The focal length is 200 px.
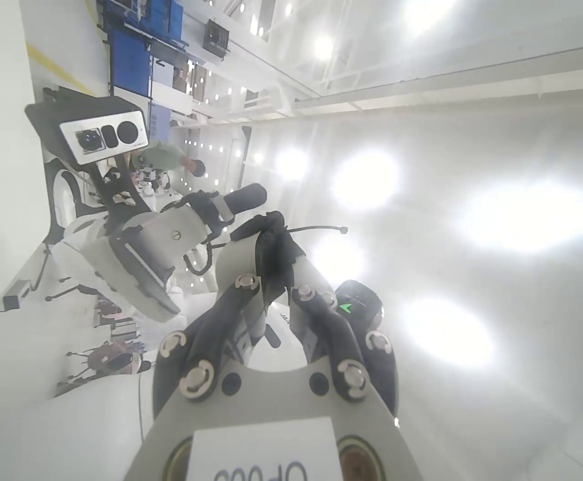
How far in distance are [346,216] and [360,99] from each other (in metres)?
2.072

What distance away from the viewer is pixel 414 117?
3.173 metres

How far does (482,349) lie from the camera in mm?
2774

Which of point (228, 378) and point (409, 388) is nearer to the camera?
point (228, 378)

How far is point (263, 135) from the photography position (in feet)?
18.953

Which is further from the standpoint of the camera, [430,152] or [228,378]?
[430,152]

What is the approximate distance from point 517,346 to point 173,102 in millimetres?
7761

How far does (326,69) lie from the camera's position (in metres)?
4.109

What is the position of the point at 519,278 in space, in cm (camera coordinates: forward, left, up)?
(247.7, -291.1, -48.9)

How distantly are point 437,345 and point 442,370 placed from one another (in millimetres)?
373

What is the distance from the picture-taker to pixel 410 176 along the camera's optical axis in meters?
3.252

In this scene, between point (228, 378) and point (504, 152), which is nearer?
point (228, 378)

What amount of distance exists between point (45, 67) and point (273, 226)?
354.0 centimetres

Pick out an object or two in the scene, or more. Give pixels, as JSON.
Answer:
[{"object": "thin black zip tie", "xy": [314, 227]}]

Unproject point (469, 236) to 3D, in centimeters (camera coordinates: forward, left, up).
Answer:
(277.9, -258.3, 3.1)

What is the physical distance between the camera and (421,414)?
10.907 ft

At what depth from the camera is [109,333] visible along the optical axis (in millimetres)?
3928

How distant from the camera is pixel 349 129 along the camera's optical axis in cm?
402.5
